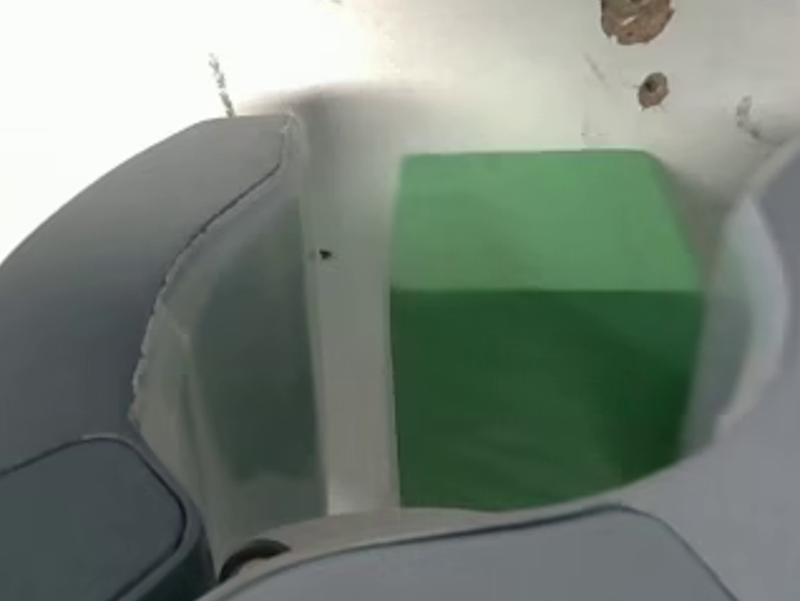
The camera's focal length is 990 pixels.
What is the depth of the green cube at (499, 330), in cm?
12.2
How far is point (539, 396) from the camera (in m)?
0.128
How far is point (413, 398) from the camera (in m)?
0.131
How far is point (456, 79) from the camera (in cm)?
15.2
